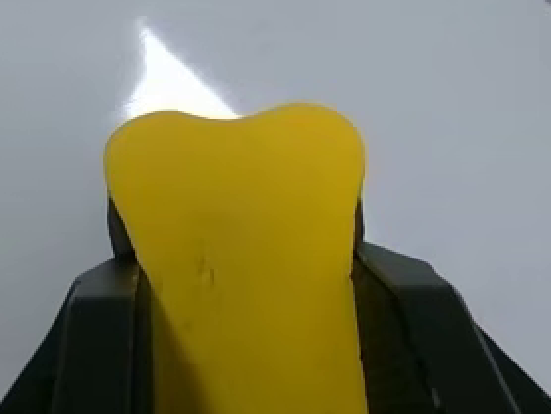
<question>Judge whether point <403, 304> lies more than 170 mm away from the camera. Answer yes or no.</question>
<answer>No.</answer>
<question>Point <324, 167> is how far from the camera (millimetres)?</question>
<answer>102 mm from the camera.</answer>
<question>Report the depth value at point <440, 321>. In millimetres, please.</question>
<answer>80 mm.</answer>
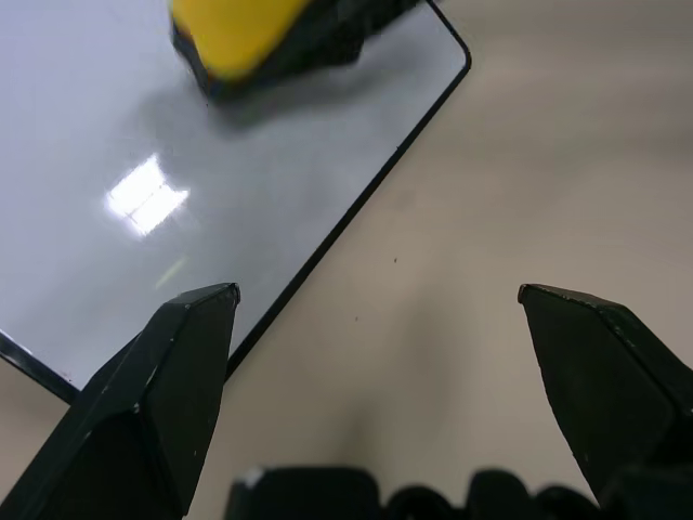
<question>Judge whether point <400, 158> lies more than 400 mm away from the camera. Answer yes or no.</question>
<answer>No.</answer>
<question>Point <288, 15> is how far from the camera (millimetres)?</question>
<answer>135 mm from the camera.</answer>
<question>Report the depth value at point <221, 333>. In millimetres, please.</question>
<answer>91 mm.</answer>
